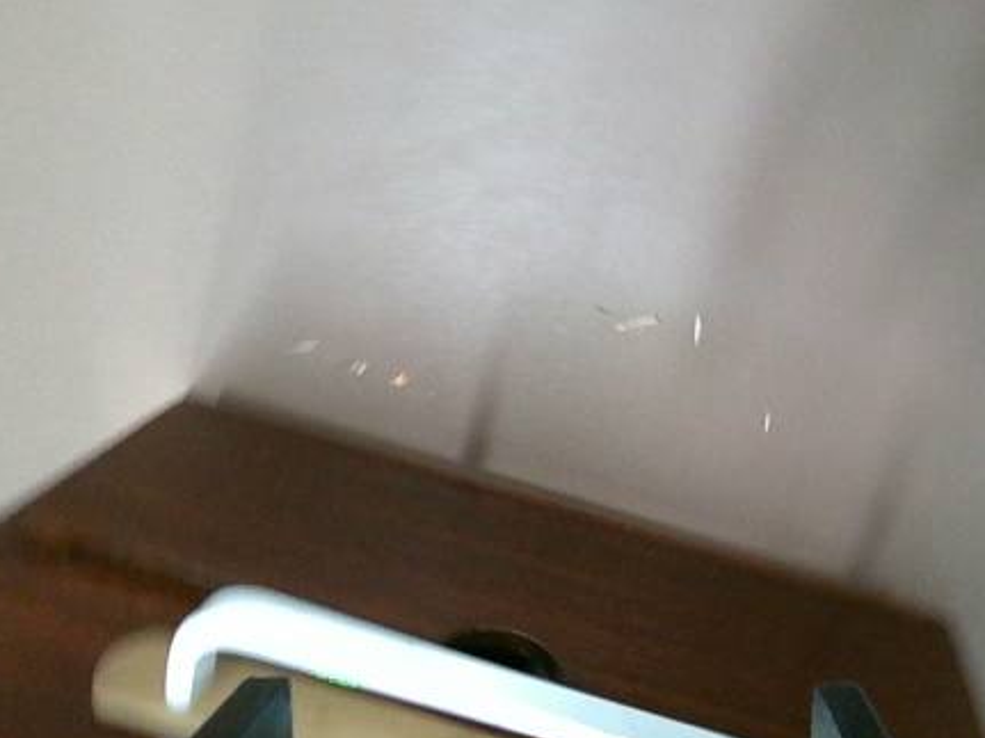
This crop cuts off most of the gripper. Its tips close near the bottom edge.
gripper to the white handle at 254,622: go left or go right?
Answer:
I'm going with left.
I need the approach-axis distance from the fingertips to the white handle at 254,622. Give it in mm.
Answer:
Roughly 59 millimetres ahead of the tips.
